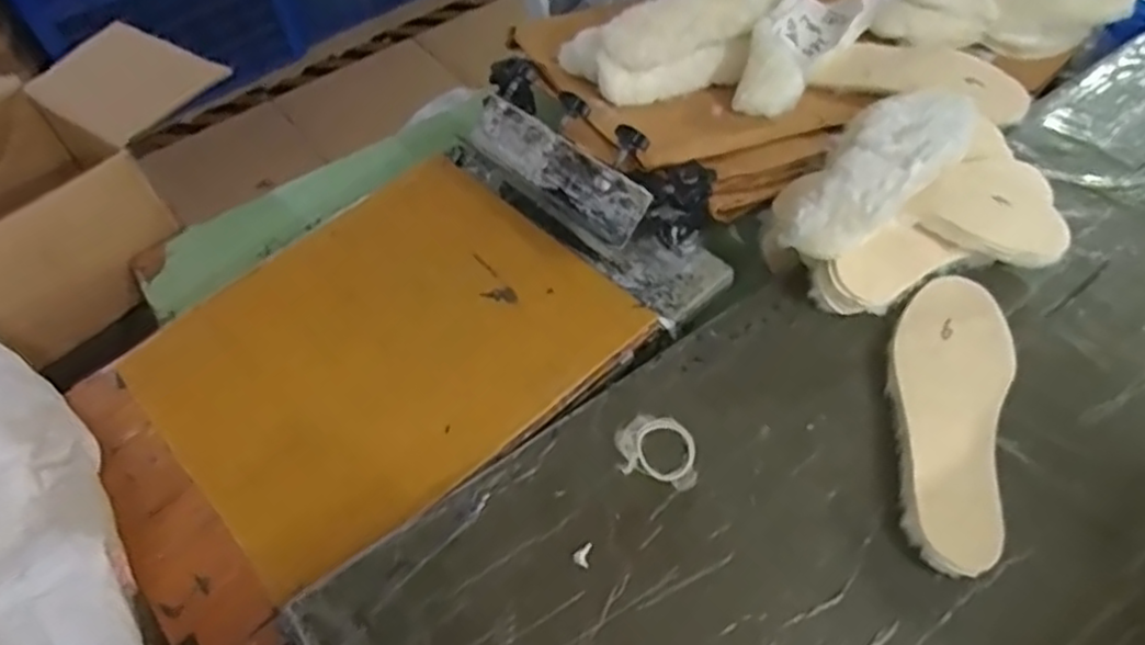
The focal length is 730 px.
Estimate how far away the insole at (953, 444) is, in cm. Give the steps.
Edges: (961, 276), (939, 572)
Physical size ≈ 24.4 cm
Apparent size = √((961 − 939)² + (572 − 276)²) = 297 px
Depth = focal length × physical size ÷ apparent size = 730 × 24.4 ÷ 297 = 60.0 cm
